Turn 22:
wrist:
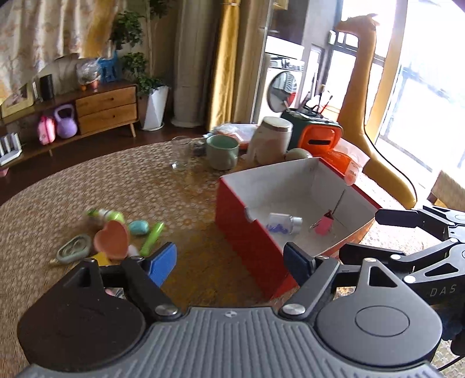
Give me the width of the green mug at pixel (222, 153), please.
3.3 inches
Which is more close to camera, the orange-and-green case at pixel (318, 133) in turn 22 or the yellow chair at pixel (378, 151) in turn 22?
the orange-and-green case
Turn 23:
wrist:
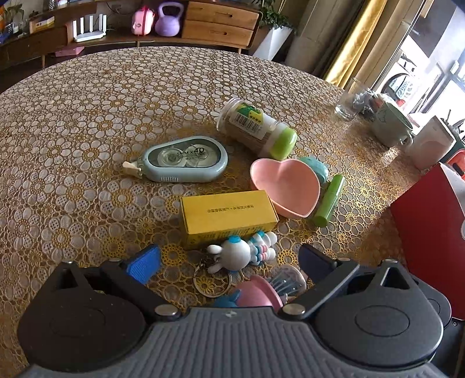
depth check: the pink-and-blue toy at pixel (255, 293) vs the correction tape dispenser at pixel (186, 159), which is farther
the correction tape dispenser
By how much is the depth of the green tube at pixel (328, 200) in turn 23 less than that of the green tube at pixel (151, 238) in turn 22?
6.3 inches
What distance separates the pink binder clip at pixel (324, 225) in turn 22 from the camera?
16.8 inches
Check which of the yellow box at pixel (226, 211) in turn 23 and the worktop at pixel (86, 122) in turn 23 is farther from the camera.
the worktop
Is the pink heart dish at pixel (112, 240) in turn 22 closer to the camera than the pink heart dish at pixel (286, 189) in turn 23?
no
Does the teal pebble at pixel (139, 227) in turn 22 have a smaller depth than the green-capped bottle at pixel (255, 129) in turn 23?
no
